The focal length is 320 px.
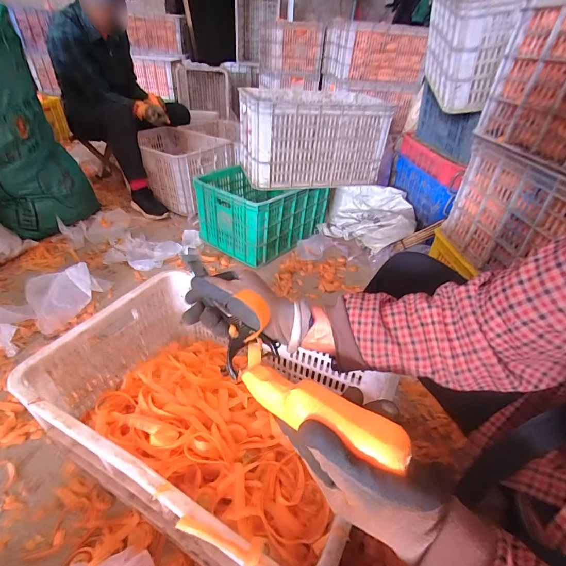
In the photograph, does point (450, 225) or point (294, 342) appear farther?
point (450, 225)

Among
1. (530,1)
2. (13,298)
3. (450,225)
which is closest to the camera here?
(530,1)

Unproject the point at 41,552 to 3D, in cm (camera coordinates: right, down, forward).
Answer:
(-39.5, 44.0, 52.6)

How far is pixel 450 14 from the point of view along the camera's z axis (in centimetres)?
94.6

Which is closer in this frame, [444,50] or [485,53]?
[485,53]

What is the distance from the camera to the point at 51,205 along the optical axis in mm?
1222

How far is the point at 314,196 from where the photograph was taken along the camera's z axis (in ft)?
4.285

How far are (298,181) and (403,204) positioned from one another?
548 mm

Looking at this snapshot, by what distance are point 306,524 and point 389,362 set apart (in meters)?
0.284

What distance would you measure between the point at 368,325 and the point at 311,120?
92.7 cm

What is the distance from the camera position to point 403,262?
537mm

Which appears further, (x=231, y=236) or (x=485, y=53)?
(x=231, y=236)

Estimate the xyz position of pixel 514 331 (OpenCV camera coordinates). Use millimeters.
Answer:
(203, 43, 282)

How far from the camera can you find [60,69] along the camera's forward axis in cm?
144.7

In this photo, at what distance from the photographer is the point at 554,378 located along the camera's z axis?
11.89 inches

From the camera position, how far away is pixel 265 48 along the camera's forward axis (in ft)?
6.733

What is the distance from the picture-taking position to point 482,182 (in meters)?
0.764

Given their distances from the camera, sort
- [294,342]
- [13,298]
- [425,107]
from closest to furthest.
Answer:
1. [294,342]
2. [13,298]
3. [425,107]

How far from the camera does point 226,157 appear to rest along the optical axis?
1567 mm

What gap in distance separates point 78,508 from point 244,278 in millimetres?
555

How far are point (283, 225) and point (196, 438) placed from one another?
875 mm

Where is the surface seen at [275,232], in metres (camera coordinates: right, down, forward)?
(-0.028, -0.191, 1.207)

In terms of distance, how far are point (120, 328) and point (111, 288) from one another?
514 millimetres
